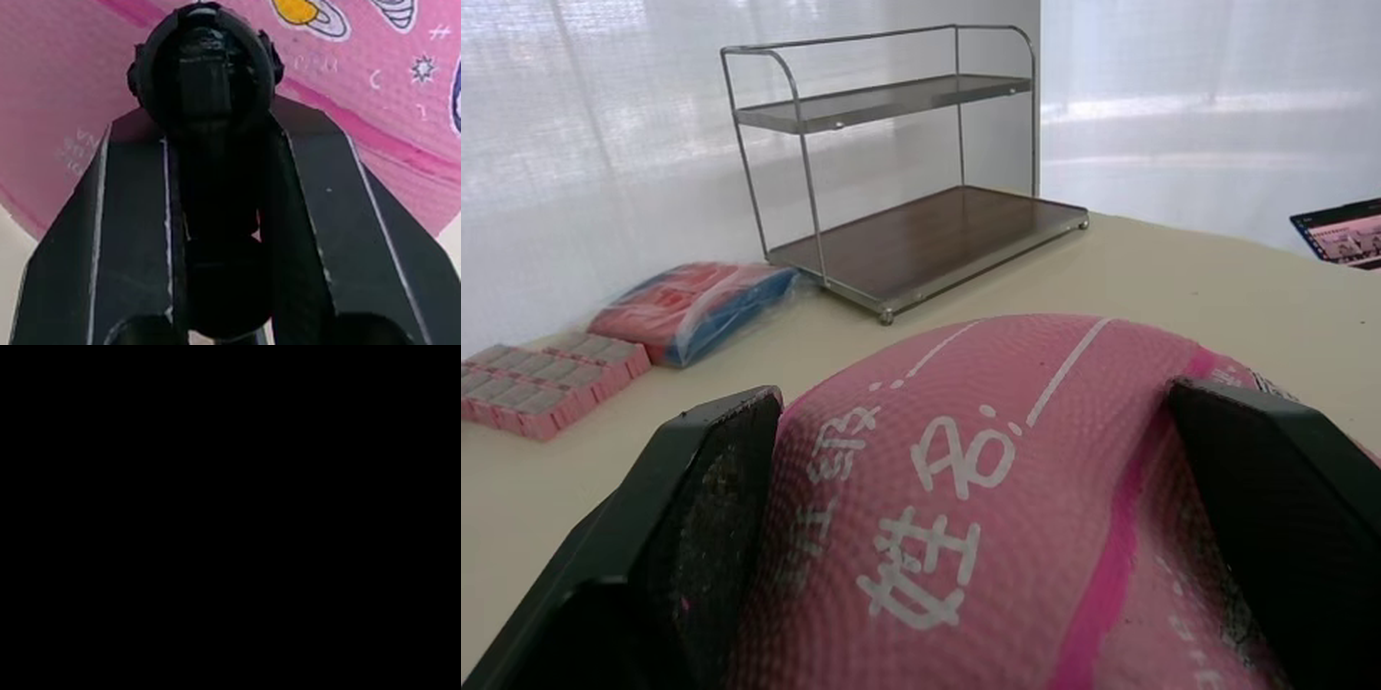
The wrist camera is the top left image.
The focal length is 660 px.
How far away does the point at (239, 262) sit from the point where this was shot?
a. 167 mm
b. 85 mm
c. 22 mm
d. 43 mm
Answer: b
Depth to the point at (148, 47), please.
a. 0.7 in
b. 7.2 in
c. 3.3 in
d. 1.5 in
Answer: c
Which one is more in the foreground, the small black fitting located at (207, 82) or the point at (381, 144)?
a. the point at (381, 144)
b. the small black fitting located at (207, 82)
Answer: b
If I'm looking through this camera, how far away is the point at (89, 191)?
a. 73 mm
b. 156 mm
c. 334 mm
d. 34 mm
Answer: a
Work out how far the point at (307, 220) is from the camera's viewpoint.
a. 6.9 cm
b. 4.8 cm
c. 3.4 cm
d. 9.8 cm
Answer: a
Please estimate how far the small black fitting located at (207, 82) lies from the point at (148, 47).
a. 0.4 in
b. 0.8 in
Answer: a
